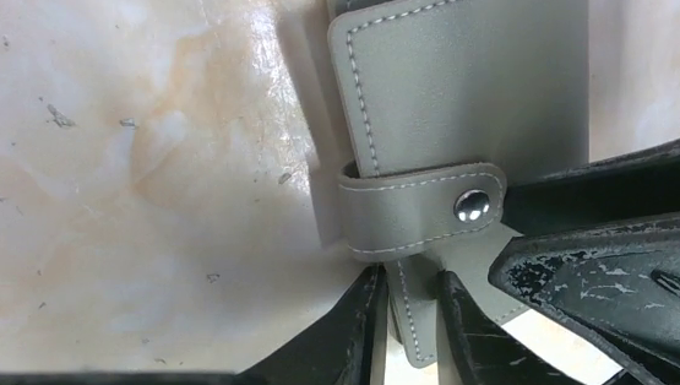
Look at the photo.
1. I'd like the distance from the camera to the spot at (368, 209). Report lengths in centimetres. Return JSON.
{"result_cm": 12.8}
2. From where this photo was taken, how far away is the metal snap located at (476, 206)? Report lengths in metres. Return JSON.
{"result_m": 0.135}
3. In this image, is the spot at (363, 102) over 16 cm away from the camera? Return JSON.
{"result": false}
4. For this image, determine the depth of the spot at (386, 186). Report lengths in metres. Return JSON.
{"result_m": 0.126}
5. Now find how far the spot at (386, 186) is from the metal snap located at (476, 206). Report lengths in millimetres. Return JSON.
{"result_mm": 27}
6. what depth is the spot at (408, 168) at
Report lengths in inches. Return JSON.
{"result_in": 5.1}
